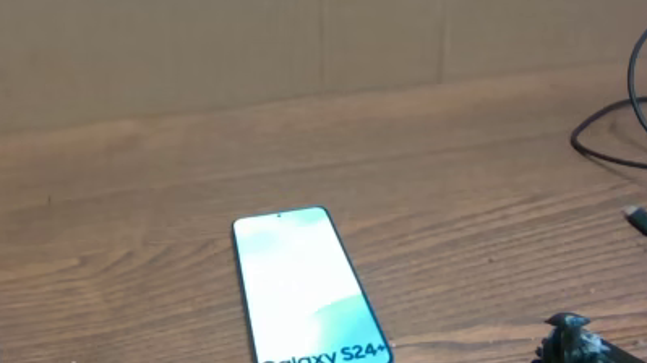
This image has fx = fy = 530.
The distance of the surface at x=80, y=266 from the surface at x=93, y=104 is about 0.259 m.
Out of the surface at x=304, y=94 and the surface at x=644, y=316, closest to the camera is the surface at x=644, y=316.
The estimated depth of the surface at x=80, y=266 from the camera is 0.366 m.
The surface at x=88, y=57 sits 0.537 m from the camera.
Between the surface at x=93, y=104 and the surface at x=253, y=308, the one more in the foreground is the surface at x=253, y=308.
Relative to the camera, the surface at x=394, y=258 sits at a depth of 0.377 m.
